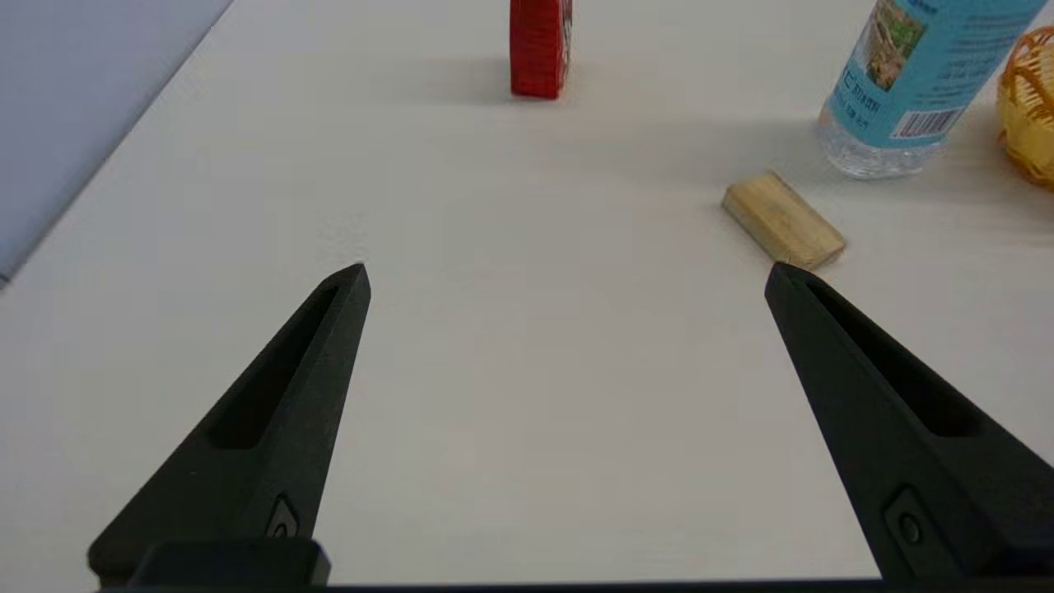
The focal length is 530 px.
Question: how wide the wooden block at [767, 207] is?
Answer: ~1.3 inches

Question: Estimate how far from the lens the bottle at [935, 44] is.
Answer: ~9.7 inches

Question: What does the wooden block at [767, 207] measure lengthwise?
Answer: ~2.4 inches

